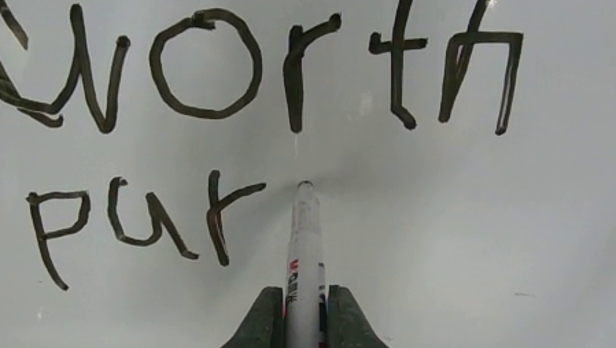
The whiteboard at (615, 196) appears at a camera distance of 195 mm.
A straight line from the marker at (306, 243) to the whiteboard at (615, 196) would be 111 mm long.
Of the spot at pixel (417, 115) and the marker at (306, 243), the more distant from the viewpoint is the spot at pixel (417, 115).
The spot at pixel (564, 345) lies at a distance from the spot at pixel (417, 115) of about 131 mm.
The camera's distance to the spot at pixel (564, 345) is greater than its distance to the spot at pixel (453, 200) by 45 mm.
